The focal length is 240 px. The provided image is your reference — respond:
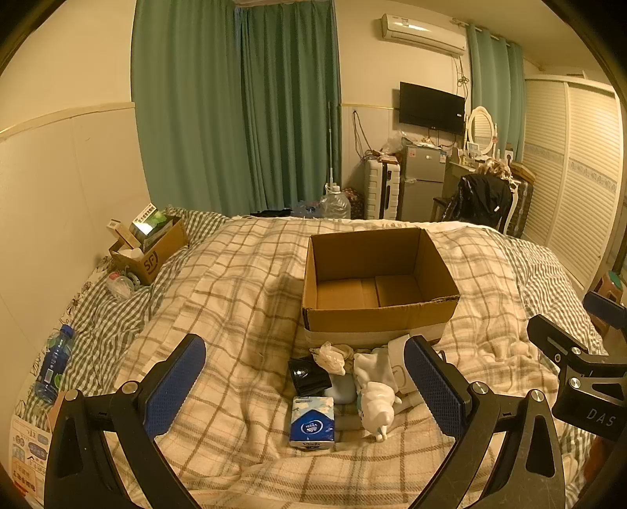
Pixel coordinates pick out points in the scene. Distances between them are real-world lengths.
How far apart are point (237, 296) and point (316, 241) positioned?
175 millimetres

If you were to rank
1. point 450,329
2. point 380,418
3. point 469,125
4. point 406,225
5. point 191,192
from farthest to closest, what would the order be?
1. point 469,125
2. point 191,192
3. point 406,225
4. point 450,329
5. point 380,418

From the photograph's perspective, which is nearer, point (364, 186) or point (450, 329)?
point (450, 329)

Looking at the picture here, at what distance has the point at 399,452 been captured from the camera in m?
0.178

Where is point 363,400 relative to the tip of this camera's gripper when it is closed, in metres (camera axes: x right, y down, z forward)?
(0.069, 0.121, 0.116)

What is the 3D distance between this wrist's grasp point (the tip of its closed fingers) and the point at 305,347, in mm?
260

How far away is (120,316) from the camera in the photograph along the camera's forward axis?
1.391 ft

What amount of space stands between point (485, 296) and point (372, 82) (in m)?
2.279

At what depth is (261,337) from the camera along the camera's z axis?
0.381 meters

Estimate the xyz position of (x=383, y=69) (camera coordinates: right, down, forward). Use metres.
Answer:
(0.745, -1.881, 1.612)

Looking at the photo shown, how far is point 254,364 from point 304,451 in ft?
0.528

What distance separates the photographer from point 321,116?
199.9 centimetres

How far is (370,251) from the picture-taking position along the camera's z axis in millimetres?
445

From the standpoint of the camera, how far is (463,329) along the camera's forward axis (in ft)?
1.102

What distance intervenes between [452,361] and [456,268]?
0.746ft

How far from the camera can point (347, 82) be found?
1.761m

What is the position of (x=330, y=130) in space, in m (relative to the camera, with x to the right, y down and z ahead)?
(0.258, -1.359, 2.093)

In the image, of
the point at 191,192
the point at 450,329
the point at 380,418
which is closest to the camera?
the point at 380,418

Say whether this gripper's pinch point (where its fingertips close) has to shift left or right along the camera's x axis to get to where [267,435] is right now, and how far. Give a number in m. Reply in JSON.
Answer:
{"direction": "left", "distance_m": 0.046}

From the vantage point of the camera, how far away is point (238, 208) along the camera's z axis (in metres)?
1.971

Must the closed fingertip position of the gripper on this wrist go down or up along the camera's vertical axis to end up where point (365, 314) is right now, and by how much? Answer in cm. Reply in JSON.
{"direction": "down", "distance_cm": 2.4}

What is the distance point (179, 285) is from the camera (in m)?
0.420

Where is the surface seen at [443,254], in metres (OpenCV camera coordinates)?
(0.310, -0.031, 0.477)

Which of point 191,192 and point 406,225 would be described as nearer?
point 406,225

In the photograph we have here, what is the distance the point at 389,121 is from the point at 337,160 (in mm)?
672

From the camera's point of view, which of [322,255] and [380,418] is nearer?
[380,418]

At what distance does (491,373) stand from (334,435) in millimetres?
240
